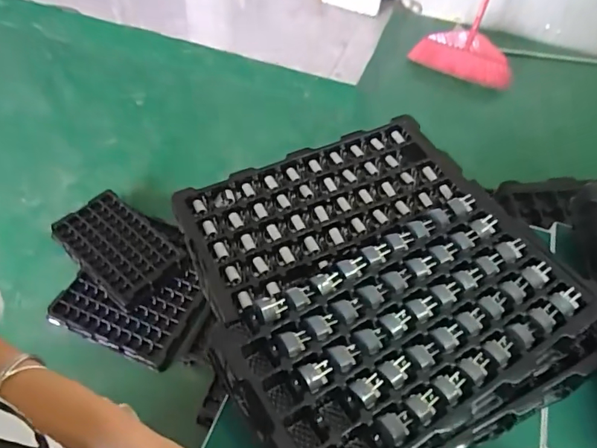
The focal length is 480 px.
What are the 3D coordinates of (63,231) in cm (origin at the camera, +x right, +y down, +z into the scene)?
(-71.8, 2.3, 144.6)

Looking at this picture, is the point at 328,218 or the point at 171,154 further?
the point at 171,154

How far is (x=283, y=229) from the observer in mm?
566

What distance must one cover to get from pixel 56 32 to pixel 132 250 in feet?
4.562

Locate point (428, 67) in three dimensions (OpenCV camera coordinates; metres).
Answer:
(0.615, -0.739, 2.255)

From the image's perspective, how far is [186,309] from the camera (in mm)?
1329

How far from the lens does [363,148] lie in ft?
2.178

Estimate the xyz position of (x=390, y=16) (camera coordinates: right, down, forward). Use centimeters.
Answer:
(46.1, -103.5, 237.5)

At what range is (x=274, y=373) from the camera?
0.425 m

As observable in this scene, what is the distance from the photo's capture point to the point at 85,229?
1431 mm

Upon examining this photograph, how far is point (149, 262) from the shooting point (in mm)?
1360

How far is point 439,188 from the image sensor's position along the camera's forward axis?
61.2cm

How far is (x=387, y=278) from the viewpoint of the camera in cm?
49.1

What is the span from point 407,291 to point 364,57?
2.074 meters

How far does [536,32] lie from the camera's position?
228.7cm

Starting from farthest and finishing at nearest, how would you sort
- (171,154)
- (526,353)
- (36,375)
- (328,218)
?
1. (171,154)
2. (328,218)
3. (526,353)
4. (36,375)

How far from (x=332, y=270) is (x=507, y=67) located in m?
2.018

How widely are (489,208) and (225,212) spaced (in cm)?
31.1

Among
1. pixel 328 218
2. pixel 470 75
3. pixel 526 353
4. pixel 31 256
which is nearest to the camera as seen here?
pixel 526 353

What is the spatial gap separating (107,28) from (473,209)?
6.882 ft

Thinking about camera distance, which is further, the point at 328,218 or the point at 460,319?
the point at 328,218

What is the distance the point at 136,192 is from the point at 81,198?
0.182m

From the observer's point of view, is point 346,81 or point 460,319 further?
point 346,81
